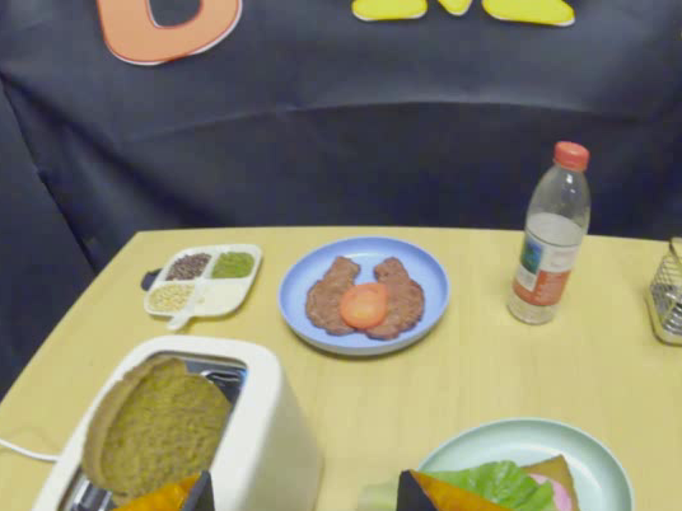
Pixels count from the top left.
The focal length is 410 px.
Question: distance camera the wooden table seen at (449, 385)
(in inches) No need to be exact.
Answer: 15 inches.

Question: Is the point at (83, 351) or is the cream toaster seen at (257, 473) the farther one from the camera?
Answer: The point at (83, 351).

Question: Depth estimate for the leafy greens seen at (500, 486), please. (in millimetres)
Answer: 254 millimetres.

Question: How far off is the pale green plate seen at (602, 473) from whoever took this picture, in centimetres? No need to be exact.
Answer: 25 centimetres.

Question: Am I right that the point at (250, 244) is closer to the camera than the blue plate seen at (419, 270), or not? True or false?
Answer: False.

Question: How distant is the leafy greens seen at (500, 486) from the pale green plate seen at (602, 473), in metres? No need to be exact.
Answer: 0.11 metres.

